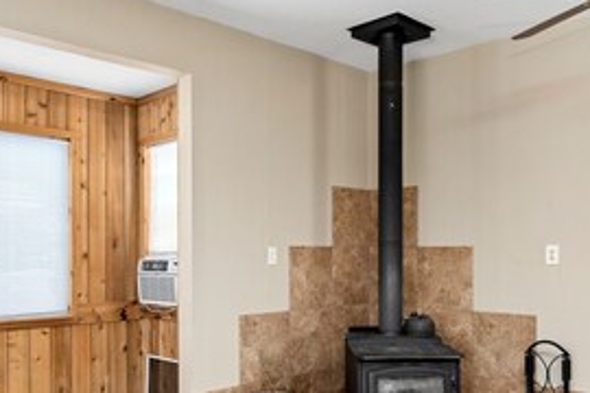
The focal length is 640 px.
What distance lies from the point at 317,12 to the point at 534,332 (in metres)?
2.36

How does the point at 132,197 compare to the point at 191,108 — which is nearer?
the point at 191,108

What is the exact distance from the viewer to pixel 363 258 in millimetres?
4750

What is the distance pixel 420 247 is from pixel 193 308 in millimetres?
1762

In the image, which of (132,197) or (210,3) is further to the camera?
(132,197)

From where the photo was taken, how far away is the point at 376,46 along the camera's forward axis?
425 centimetres

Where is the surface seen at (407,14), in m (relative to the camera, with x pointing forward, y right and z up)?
(3.90, 0.67, 1.06)

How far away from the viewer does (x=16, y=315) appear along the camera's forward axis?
13.4 ft

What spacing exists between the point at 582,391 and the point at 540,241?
0.94 m

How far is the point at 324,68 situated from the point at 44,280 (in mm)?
2427

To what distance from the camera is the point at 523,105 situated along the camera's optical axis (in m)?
4.12

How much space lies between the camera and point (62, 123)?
444 centimetres

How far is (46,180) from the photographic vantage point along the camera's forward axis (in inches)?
170

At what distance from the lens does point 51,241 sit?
14.1 feet

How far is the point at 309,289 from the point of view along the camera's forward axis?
437 centimetres

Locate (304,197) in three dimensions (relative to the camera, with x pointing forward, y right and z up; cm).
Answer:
(441, 7, -2)

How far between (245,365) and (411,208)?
167 cm

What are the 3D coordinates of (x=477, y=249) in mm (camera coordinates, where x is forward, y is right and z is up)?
(4261, 1228, -374)

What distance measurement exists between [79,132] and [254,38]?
1.39m

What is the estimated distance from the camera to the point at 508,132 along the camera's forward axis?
418cm
